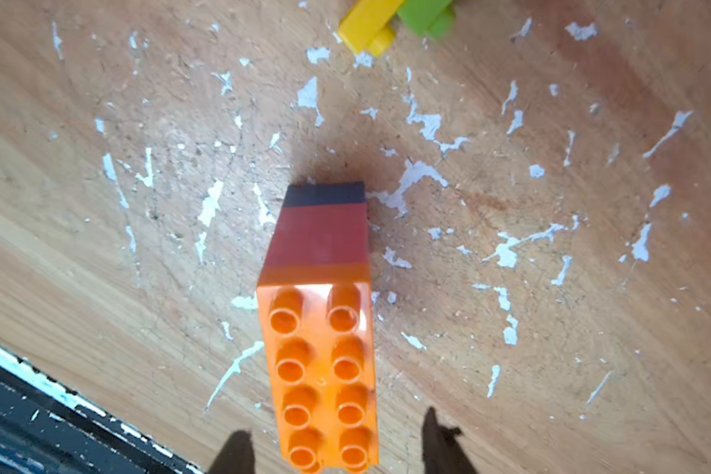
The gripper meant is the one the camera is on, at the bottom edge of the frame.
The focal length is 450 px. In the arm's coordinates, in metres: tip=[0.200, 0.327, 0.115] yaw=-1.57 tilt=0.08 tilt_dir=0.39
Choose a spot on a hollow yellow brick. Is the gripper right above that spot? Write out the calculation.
Hollow yellow brick: pixel (368, 33)
Where the gripper would land: (347, 347)
Gap right in the image ≈ 0.004 m
Gap up in the image ≈ 0.074 m
Image right, in the arm's axes = (cos(yaw), sin(yaw)) = (cos(-1.57), sin(-1.57)) = (0.001, -1.000)
Image up, in the arm's axes = (-sin(yaw), cos(yaw)) = (1.000, 0.001)
Move = gap right × image right + gap up × image up = 0.004 × (0.001, -1.000) + 0.074 × (1.000, 0.001) = (0.074, -0.004) m
New position = tip + move = (0.200, 0.327) + (0.074, -0.004) = (0.274, 0.323) m
Distance to move = √(0.074² + (-0.004)²) = 0.074 m
Lined up (within 0.02 m)? 0.074 ≥ 0.02, so no
